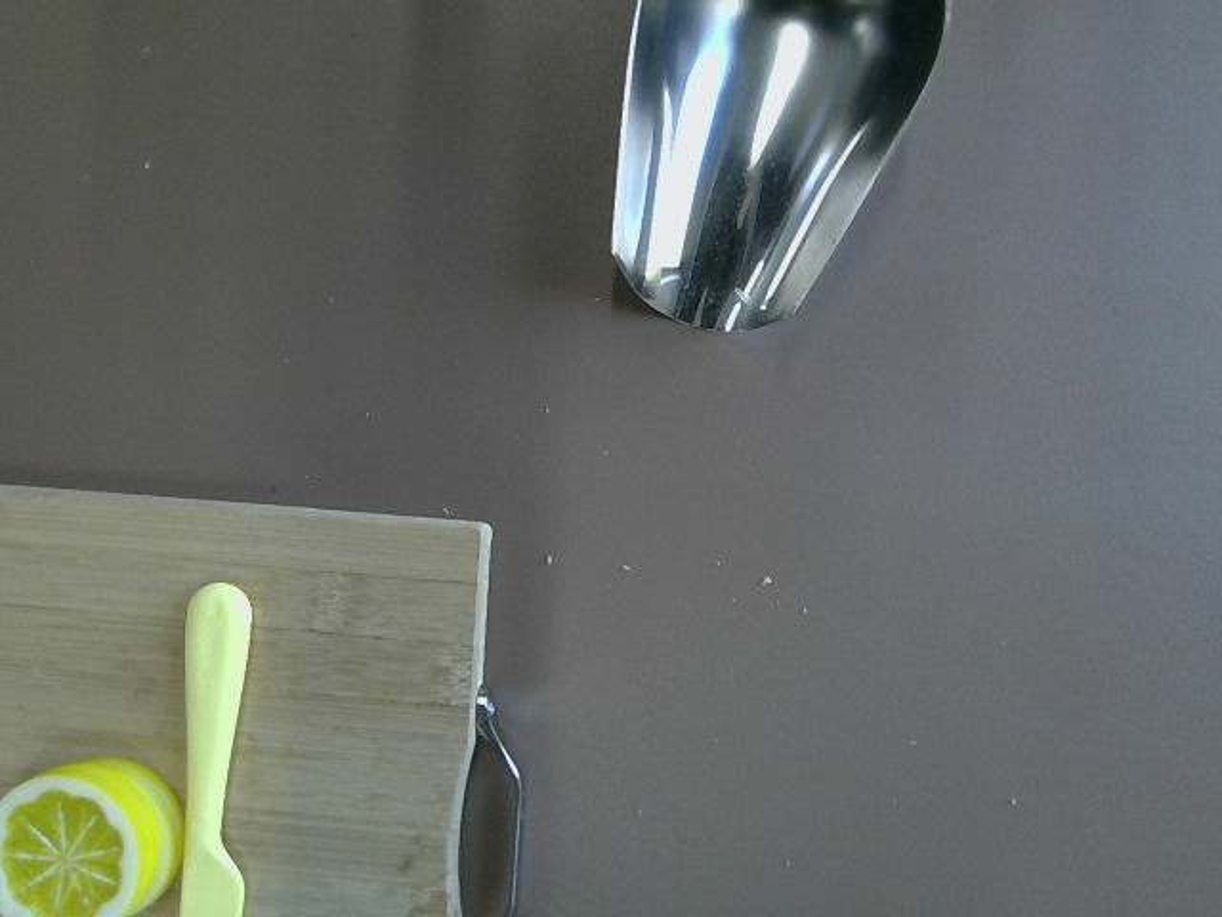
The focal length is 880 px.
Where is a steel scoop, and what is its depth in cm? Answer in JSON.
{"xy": [766, 106], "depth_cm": 29.6}
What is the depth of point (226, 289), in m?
0.331
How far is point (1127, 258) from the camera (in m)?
0.317
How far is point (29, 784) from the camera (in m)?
0.303
